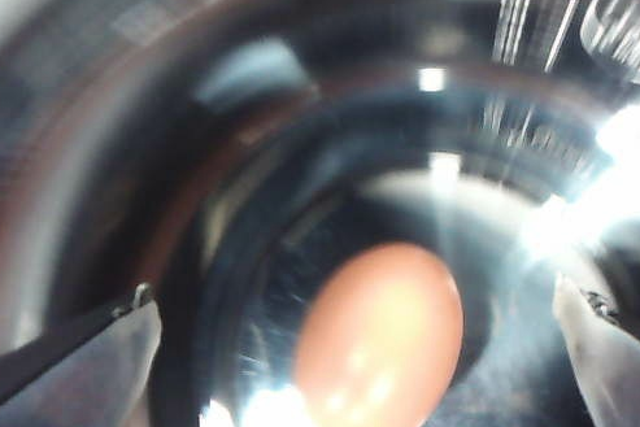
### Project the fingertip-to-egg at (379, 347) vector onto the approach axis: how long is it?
0.010 m.

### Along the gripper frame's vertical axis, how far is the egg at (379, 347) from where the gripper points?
Down 0.020 m.

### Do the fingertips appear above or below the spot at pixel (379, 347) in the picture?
Above.

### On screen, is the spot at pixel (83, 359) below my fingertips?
Yes.

